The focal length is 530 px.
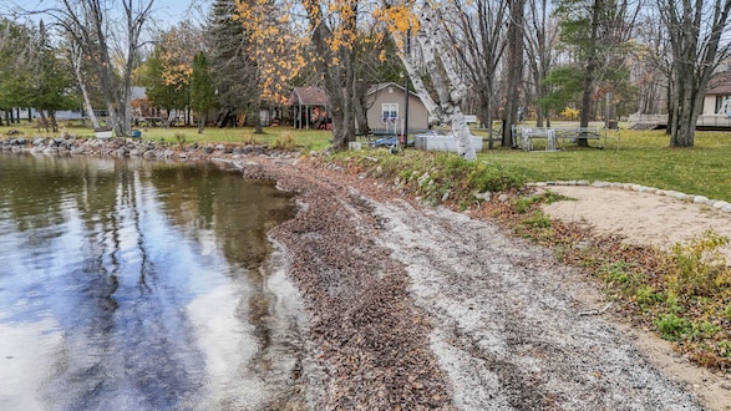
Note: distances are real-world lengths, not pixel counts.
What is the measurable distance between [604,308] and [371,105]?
96.9 ft

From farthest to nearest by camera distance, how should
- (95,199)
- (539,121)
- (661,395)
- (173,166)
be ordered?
(539,121) → (173,166) → (95,199) → (661,395)

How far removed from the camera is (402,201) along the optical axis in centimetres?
1106

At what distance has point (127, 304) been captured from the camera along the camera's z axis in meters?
6.19

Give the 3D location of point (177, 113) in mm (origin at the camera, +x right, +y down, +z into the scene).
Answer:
(-17030, -8295, 47564)

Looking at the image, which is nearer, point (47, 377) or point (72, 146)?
point (47, 377)

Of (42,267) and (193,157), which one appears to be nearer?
(42,267)

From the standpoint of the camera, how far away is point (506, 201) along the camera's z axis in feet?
29.9

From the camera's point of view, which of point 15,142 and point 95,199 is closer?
point 95,199

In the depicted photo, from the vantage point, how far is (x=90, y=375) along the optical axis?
4.50 m

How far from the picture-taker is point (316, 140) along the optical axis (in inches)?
1102

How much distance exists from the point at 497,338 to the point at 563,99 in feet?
54.8

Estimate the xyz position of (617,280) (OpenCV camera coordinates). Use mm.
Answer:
(2624, 785, 5475)

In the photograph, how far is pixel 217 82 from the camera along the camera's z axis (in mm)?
35399

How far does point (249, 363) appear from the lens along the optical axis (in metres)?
4.67

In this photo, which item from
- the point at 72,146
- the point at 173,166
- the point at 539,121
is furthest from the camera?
the point at 539,121

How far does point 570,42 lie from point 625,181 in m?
9.88

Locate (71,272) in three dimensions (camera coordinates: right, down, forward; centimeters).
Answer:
(-415, 94, 742)

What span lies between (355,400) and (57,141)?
3114 cm

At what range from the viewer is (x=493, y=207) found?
909 cm

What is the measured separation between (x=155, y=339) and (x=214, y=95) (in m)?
33.2

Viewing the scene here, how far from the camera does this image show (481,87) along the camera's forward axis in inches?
854

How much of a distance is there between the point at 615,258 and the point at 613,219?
4.42 feet
